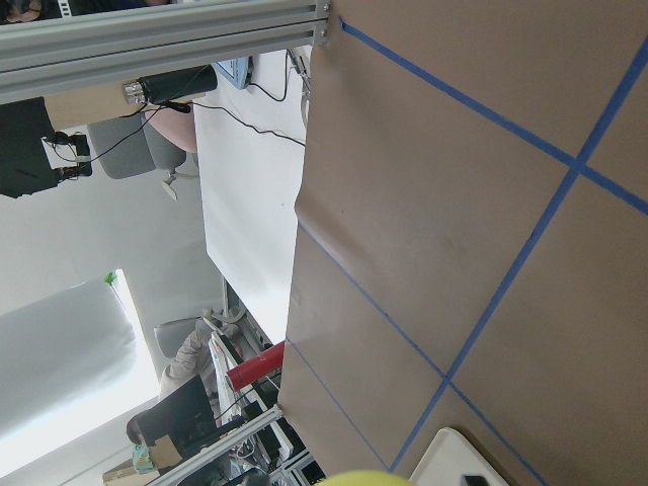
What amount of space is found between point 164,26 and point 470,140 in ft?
1.149

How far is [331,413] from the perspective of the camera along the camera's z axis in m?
1.140

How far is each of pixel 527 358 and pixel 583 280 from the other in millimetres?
143

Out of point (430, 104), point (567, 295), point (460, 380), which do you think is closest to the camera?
point (567, 295)

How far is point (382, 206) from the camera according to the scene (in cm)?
68.4

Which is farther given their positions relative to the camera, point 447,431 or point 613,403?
point 447,431

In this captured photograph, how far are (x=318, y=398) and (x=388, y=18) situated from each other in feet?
2.988

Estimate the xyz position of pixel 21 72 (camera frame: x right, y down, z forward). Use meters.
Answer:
(-0.285, -0.159, 0.438)

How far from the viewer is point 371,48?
582 mm

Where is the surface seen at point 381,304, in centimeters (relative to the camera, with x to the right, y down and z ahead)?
(9.4, 10.5, 78.2)

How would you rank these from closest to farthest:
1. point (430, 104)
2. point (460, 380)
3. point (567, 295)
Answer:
point (567, 295)
point (430, 104)
point (460, 380)

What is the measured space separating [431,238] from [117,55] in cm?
42.6

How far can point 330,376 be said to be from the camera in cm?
106.3

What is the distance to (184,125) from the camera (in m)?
1.485

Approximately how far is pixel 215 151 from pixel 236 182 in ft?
0.422

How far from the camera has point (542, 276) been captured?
0.503 m

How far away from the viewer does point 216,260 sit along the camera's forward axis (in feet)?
5.912

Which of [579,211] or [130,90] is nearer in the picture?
[579,211]

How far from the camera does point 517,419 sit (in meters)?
0.616

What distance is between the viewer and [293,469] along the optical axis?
1926mm

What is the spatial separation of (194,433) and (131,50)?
2.068m

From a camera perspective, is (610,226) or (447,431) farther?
(447,431)

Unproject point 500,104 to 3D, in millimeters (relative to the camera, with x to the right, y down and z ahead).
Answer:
(176, -137, 468)
